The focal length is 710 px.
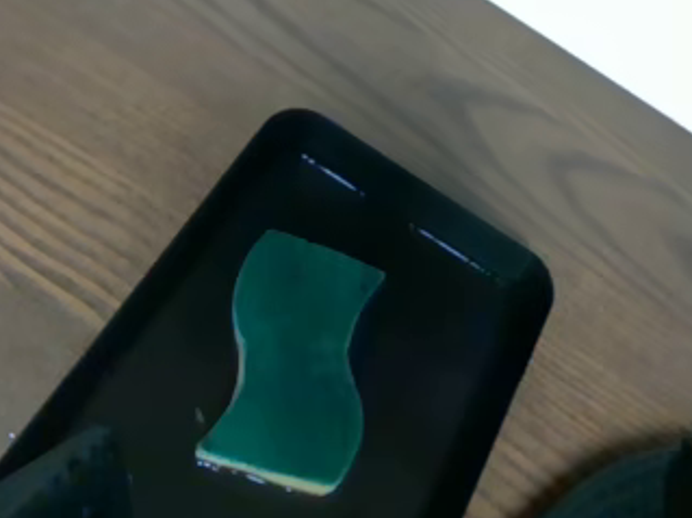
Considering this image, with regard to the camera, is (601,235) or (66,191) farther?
(601,235)

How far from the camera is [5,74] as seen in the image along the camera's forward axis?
39.7 cm

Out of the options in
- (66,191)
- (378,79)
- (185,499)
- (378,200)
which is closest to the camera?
(185,499)

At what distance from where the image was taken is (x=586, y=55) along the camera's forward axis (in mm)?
506

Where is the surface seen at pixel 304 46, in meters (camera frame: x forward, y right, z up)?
(0.454, -0.026, 0.138)

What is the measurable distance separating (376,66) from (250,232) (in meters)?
0.150

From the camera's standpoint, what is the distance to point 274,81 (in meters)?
0.439

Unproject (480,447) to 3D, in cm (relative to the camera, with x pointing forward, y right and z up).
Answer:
(35.9, 6.9, -9.5)

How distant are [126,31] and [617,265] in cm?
34.3

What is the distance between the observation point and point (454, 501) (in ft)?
1.162

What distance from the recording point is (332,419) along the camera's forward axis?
34.5cm

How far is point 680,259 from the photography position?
0.472 metres

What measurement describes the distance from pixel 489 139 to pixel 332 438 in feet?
0.757

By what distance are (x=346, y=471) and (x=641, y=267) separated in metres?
0.250

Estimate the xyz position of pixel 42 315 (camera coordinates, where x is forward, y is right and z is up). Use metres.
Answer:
(0.358, -0.148, -0.027)

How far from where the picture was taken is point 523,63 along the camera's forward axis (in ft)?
1.630

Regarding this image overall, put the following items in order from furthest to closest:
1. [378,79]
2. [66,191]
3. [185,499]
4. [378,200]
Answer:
[378,79], [378,200], [66,191], [185,499]

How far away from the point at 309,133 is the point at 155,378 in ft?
0.503

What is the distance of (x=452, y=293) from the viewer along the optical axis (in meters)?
0.413

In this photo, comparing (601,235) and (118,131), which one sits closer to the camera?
(118,131)

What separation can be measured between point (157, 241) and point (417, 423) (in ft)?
0.558

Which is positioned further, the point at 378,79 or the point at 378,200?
the point at 378,79

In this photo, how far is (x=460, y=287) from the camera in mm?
415
